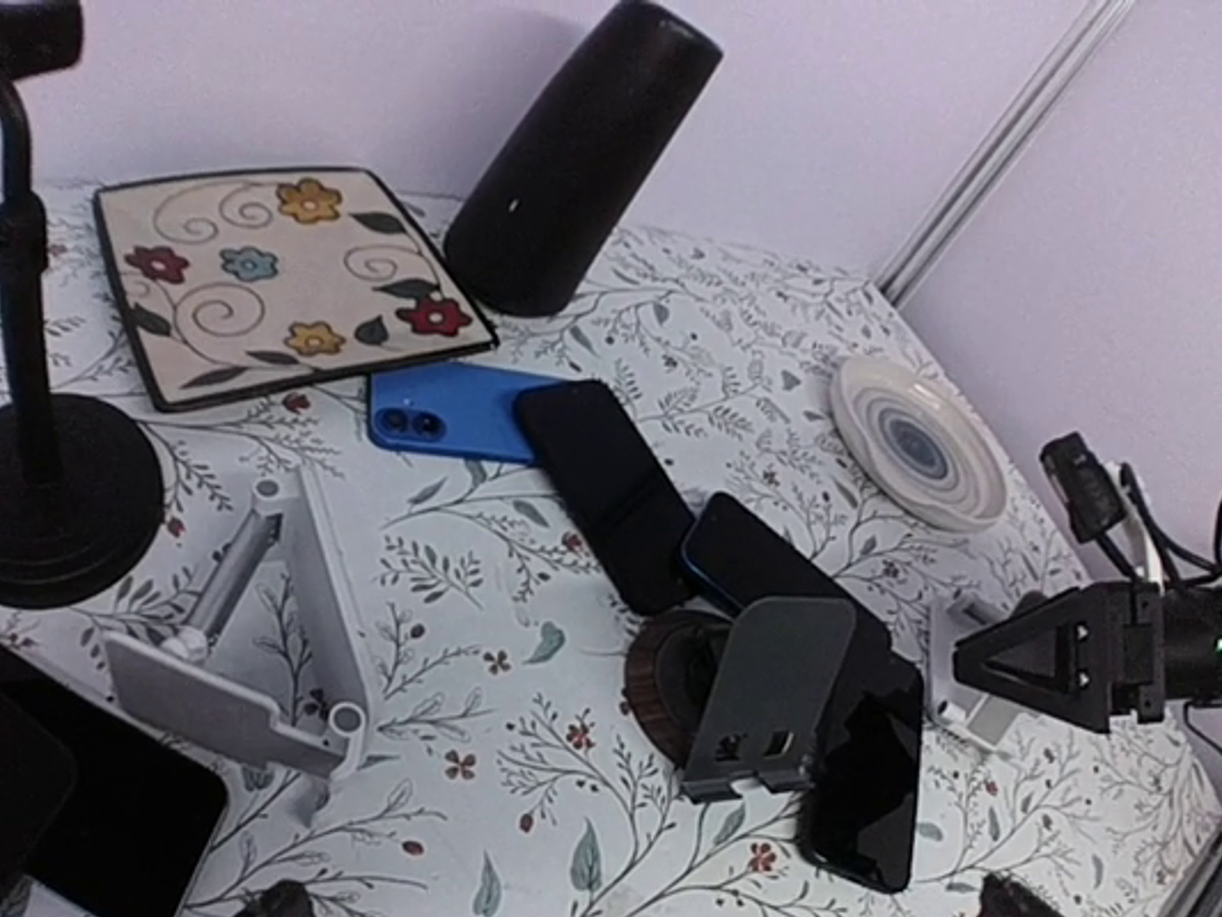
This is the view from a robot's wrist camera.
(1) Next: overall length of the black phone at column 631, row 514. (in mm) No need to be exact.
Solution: around 144 millimeters
